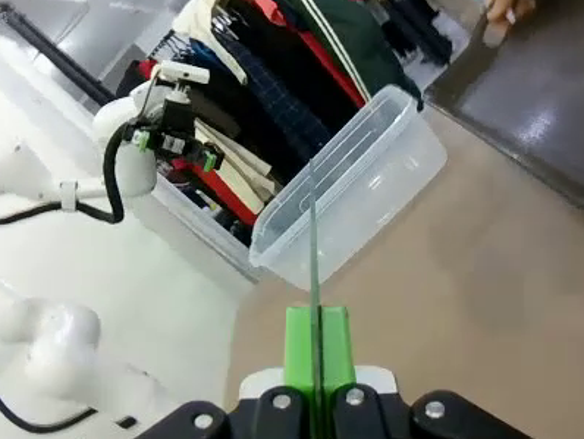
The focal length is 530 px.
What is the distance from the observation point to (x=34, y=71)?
209.4 cm

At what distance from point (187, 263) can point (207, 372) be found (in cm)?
49.8

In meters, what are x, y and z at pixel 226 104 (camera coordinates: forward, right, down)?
(1.925, -0.244, -0.423)

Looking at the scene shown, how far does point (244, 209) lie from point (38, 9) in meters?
2.294

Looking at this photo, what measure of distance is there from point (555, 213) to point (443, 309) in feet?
0.468

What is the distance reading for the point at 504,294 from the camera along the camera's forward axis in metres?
0.443

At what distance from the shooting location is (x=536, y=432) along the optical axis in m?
0.310

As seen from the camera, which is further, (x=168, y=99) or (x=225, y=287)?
(x=225, y=287)

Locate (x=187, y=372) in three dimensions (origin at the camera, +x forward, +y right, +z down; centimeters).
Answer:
(215.4, -44.5, 64.7)

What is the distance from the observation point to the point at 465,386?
40.1 cm

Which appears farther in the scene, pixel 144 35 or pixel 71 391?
pixel 144 35

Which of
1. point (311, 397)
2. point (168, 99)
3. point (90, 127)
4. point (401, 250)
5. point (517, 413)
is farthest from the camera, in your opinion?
point (90, 127)

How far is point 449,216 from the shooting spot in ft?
2.042

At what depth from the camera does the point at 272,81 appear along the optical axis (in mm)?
1825

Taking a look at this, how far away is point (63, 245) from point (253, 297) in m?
1.293

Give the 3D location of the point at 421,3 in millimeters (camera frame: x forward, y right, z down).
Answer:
(3445, 913, -1518)

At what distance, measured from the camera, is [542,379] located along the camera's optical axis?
340 millimetres

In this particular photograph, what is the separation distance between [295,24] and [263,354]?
4.456 ft

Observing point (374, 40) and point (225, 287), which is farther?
point (225, 287)

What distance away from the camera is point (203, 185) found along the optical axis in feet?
7.611

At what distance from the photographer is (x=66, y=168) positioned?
187.3cm

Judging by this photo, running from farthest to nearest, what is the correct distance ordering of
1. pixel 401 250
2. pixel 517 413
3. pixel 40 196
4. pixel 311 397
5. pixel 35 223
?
pixel 35 223 > pixel 40 196 > pixel 401 250 > pixel 517 413 > pixel 311 397

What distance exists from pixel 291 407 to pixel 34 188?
0.904m
